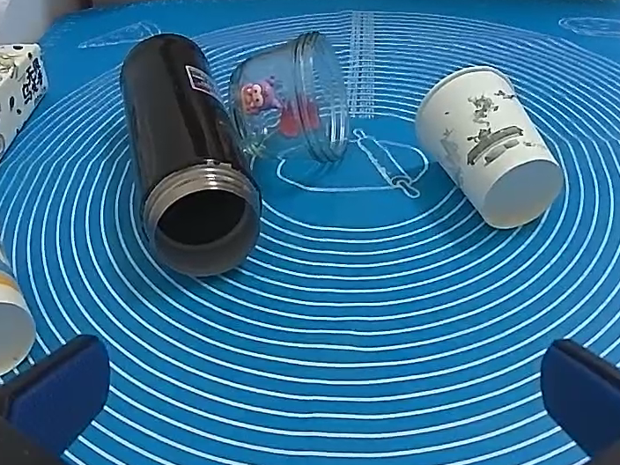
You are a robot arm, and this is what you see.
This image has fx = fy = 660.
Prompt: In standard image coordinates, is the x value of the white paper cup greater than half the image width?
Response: yes

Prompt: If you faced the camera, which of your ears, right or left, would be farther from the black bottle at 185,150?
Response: left

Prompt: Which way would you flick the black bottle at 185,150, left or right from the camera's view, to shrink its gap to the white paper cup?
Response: right

